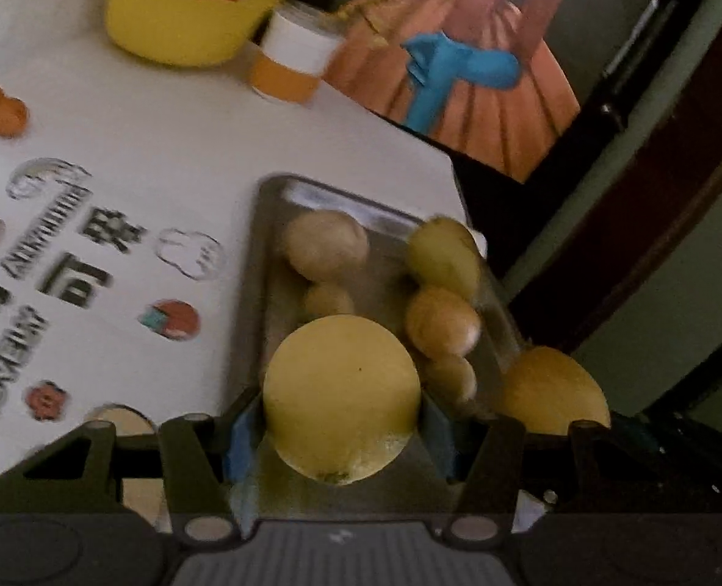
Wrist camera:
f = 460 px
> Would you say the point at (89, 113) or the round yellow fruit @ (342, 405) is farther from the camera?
The more distant is the point at (89, 113).
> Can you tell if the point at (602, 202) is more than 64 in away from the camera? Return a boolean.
false
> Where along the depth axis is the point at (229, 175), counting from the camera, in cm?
It's roughly 32.7 cm from the lens.
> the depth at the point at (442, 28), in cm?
75.6 cm.
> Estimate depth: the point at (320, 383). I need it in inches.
Somewhere near 5.2 in.
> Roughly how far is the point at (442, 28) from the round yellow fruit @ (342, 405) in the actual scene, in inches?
The distance is about 33.3 in.
